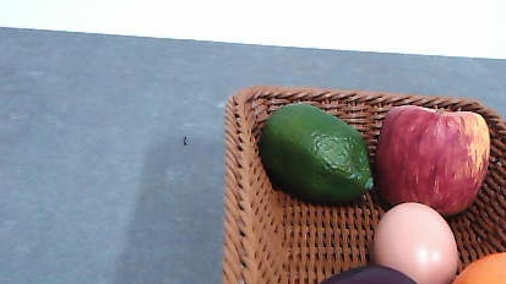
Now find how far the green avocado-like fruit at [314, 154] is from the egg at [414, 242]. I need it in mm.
The egg at [414, 242] and the green avocado-like fruit at [314, 154] sit about 94 mm from each other.

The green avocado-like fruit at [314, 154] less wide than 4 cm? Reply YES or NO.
NO

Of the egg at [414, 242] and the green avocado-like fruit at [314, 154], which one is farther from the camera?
Between the green avocado-like fruit at [314, 154] and the egg at [414, 242], the greater distance from the camera belongs to the green avocado-like fruit.

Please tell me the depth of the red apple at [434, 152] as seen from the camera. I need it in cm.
Along the camera's viewing axis, the red apple at [434, 152] is 33.2 cm out.

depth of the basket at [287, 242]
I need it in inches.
The distance between the lens and the basket at [287, 242] is 13.2 in.

